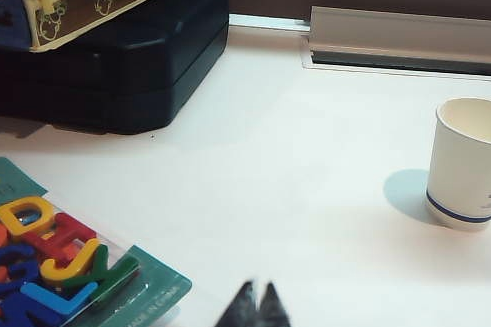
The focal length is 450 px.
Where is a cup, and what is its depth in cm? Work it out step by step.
Location: (456, 190)
Opposite edges: (475, 230), (490, 101)
Size in the image = sqrt((490 - 475)^2 + (230 - 101)^2) = 130 px
Actual size: about 10.1 cm
Distance = focal length * actual size / size in the image = 450 * 10.1 / 130 = 35.0 cm
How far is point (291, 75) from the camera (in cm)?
58.0
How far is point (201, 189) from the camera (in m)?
0.363
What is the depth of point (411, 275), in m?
0.306
